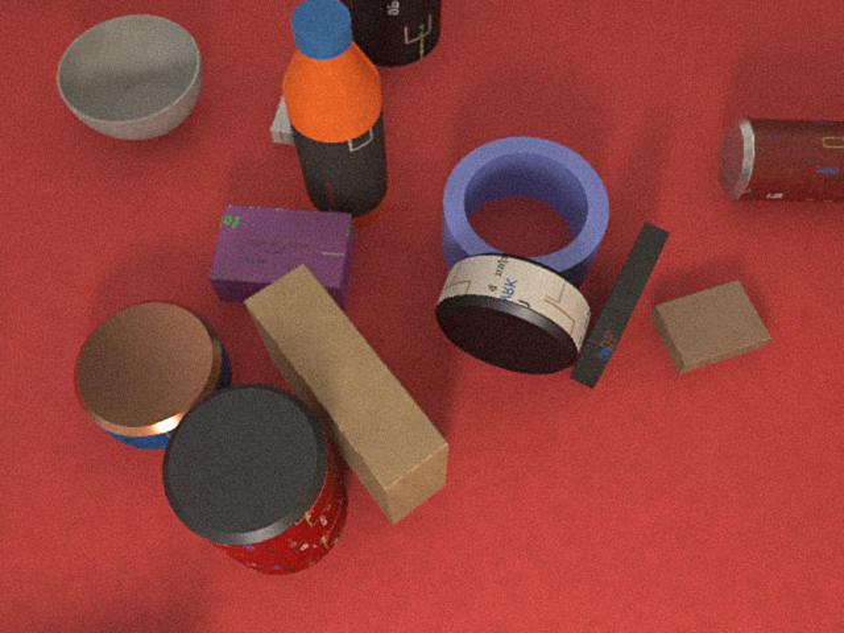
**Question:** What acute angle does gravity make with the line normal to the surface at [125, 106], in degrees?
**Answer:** 0°.

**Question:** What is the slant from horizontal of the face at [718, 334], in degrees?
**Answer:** 0°.

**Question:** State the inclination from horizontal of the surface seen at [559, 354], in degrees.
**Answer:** 89°.

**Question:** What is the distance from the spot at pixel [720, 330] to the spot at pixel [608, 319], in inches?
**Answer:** 3.6 inches.

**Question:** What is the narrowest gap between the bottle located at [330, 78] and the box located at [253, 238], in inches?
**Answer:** 0.2 inches.

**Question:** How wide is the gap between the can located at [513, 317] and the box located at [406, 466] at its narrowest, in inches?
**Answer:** 1.9 inches.

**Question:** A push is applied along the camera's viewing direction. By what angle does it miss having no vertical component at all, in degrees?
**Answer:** 65°.

